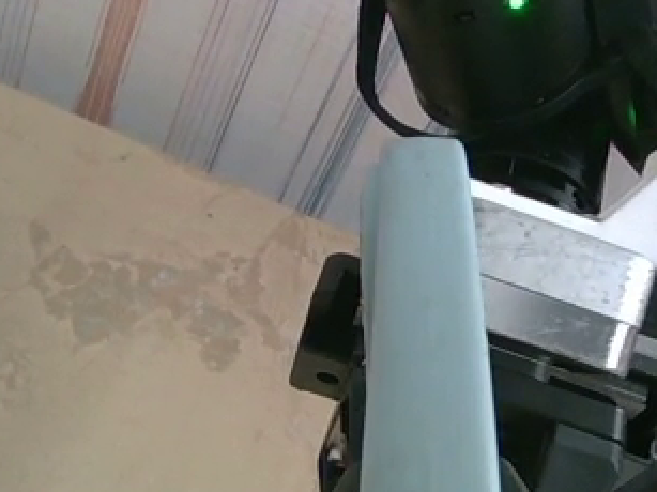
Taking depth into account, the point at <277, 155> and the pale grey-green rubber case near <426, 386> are seventy-three centimetres apart.
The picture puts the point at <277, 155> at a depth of eighty centimetres.
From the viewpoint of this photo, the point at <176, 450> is fifty-one centimetres away.
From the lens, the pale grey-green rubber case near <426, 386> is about eight centimetres away.
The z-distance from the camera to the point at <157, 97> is seventy-nine centimetres.
